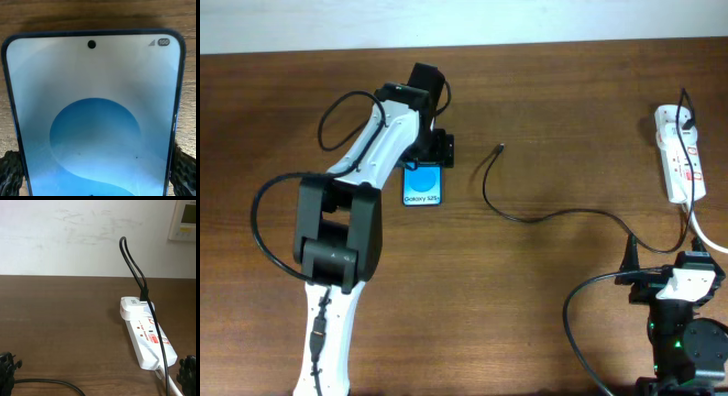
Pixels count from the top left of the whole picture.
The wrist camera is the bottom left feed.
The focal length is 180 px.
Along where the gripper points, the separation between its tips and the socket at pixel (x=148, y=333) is 21cm.
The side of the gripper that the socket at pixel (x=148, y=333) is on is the right.
